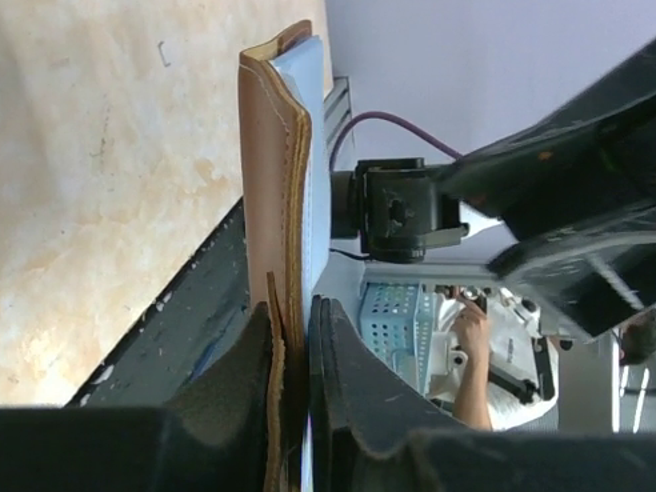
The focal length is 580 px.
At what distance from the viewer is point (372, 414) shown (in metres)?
0.080

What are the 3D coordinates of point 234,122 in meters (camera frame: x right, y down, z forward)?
(-0.071, -0.093, 0.429)

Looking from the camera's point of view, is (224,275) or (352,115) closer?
(224,275)

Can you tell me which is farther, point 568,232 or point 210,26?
point 210,26

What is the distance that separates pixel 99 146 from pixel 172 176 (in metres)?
0.071

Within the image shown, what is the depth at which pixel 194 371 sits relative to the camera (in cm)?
36.6

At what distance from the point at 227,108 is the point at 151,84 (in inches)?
4.11

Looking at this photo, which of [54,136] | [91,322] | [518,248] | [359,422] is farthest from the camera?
[91,322]

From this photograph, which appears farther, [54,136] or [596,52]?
[596,52]

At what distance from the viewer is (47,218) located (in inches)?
9.43

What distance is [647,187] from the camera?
0.743ft

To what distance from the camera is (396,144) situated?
823 mm

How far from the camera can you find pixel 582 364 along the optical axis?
1093 mm

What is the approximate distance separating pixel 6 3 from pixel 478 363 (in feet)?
3.418

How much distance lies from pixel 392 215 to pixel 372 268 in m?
0.458

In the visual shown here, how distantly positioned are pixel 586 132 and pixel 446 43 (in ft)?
1.828

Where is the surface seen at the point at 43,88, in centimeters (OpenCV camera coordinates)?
(-12.0, -6.6, 23.5)

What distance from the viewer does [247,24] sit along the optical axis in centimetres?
45.0

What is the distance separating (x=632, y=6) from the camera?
65.6cm

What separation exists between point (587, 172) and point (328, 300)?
5.84 inches

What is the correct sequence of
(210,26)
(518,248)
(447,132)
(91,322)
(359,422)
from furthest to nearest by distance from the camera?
1. (447,132)
2. (210,26)
3. (91,322)
4. (518,248)
5. (359,422)

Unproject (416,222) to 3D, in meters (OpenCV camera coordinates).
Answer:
(0.071, -0.020, 0.473)

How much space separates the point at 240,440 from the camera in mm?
64
